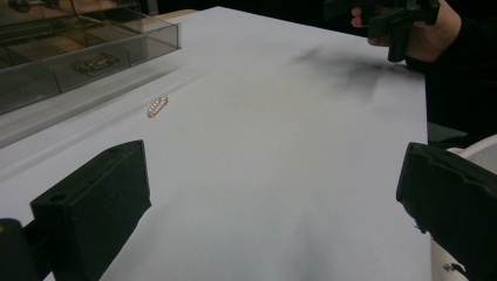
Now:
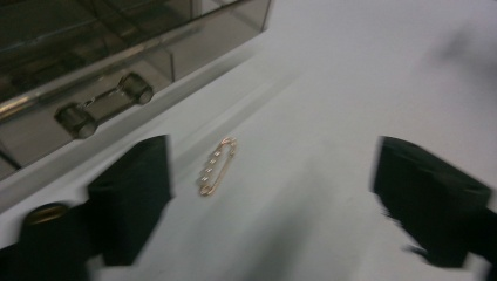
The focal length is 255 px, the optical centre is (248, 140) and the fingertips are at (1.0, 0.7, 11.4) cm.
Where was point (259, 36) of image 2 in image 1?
[177, 51]
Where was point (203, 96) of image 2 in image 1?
[147, 85]
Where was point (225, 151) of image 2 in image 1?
[161, 102]
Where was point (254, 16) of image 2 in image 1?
[169, 40]
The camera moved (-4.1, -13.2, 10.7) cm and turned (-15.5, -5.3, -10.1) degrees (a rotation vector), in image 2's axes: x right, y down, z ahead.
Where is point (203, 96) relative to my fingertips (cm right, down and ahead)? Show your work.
In image 1: (147, 85)
Lens distortion: small
Corrected for the turn = (147, 85) rotated by (15.5, 5.3, 10.1) degrees = (182, -7)
Shift in y = -7 - 96 = -103 px
Pixels from centre = -7 - 140 = -147 px
Depth = (focal length * move down - pixels from centre * move ahead) / shift = (255 * (-13.2) - (-147) * 10.7) / (-103) = (-3366 - (-1572.9)) / (-103) = -1793.1 / (-103) = 17.4 cm
Right of the camera = (x - centre x) * depth / focal length = (203 - 248) * 17.4 / 255 = -3.1 cm
Down from the camera = (y - centre y) * depth / focal length = (96 - 140) * 17.4 / 255 = -3.0 cm
Offset = (right, down, depth) - fingertips = (-3.1, -3.0, 17.4) - (1.0, 0.7, 11.4) = (-4.1, -3.7, 6.0) cm
Between the fingers? no
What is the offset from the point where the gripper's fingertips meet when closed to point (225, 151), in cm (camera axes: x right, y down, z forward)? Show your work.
In image 1: (161, 102)
Lens distortion: small
Corrected for the turn = (161, 102) rotated by (15.5, 5.3, 10.1) degrees = (195, 15)
Shift in y = 15 - 151 = -136 px
Pixels from centre = 15 - 140 = -125 px
Depth = (focal length * move down - pixels from centre * move ahead) / shift = (255 * (-13.2) - (-125) * 10.7) / (-136) = (-3366 - (-1337.5)) / (-136) = -2028.5 / (-136) = 14.9 cm
Right of the camera = (x - centre x) * depth / focal length = (225 - 248) * 14.9 / 255 = -1.3 cm
Down from the camera = (y - centre y) * depth / focal length = (151 - 140) * 14.9 / 255 = 0.6 cm
Offset = (right, down, depth) - fingertips = (-1.3, 0.6, 14.9) - (1.0, 0.7, 11.4) = (-2.3, -0.1, 3.5) cm
Between the fingers? no
